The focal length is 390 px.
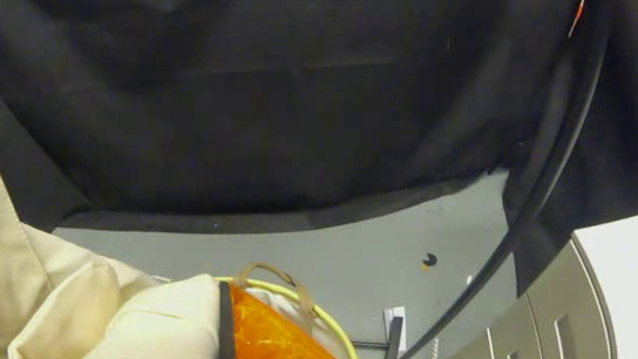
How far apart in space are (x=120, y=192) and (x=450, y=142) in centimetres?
100.7

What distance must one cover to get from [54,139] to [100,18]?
0.439 m

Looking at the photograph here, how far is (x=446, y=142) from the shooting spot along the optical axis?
3.504 feet

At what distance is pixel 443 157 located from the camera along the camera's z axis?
3.673 feet

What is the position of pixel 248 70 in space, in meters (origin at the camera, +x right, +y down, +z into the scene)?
(-0.154, -0.277, 0.805)

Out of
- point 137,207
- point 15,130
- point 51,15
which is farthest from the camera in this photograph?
point 137,207

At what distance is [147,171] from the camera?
3.208 feet

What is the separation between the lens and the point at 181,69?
781 mm

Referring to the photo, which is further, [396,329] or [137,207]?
[137,207]

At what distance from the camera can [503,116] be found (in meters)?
1.021

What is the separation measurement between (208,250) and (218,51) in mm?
683

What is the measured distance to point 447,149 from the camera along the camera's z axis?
3.570ft

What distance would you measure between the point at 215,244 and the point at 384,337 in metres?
0.603

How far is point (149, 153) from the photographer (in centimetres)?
93.1

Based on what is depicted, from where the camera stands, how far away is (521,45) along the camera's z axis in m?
0.833

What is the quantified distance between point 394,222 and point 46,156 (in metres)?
1.128

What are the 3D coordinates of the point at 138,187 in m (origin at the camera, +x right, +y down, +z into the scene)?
(-0.522, 0.036, 1.015)

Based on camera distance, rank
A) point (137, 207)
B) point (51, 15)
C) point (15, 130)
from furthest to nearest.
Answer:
1. point (137, 207)
2. point (15, 130)
3. point (51, 15)

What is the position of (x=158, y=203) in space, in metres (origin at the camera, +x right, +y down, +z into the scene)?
(-0.481, 0.093, 1.072)

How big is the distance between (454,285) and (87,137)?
1144 millimetres

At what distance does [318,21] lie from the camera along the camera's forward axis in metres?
0.745

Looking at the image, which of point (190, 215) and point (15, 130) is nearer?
point (15, 130)

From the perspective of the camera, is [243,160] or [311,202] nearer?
[243,160]
